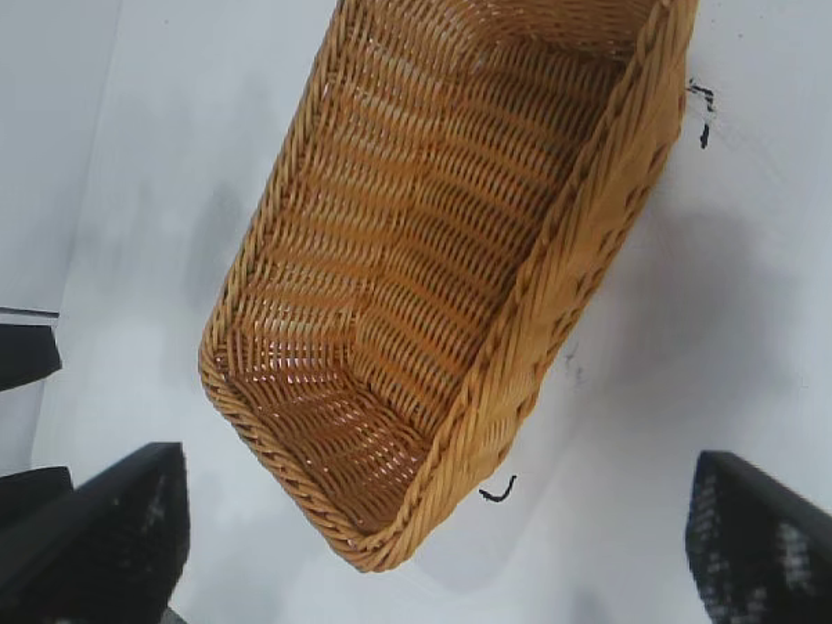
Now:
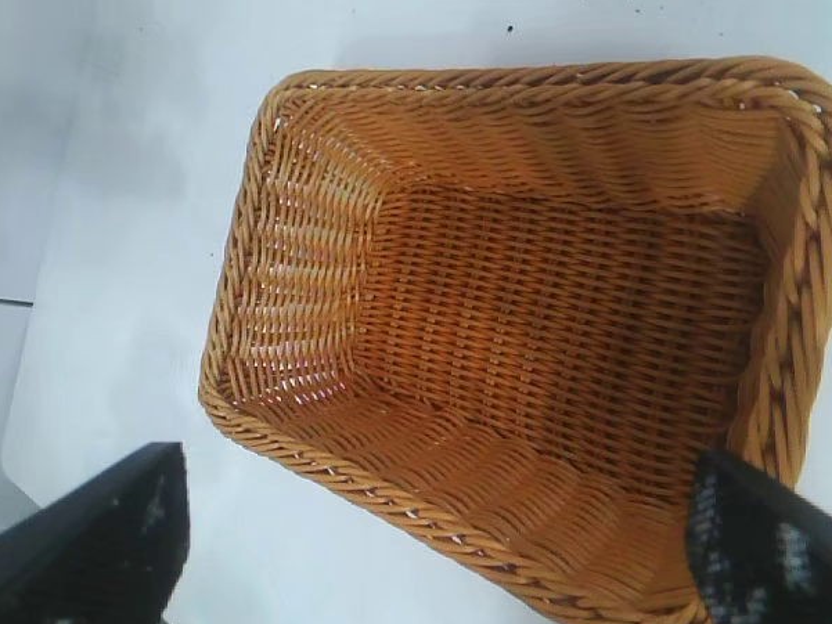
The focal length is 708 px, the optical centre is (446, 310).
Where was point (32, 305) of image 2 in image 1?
[59, 316]
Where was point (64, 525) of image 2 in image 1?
on the gripper
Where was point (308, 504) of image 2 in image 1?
hidden
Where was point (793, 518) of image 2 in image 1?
on the gripper
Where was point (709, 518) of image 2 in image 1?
on the gripper
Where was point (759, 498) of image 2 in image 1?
on the gripper
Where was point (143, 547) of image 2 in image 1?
on the gripper
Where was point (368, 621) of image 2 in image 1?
out of view
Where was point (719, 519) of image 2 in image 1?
on the gripper
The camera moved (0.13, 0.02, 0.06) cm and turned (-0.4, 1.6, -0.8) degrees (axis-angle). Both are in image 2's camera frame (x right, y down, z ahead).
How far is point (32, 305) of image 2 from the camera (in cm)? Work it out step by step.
Same point in image 1: (59, 316)
Lens distortion: small
Without the rotation = (59, 316) rotated by (0.4, -1.6, 0.8) degrees = (33, 305)
Shift in x = 33 - 32 = 1 px, too small to triangulate
Estimated depth ≈ 68.8 cm
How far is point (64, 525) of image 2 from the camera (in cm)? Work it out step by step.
Same point in image 1: it moves with the camera, so can't triangulate
Estimated depth ≈ 8.8 cm
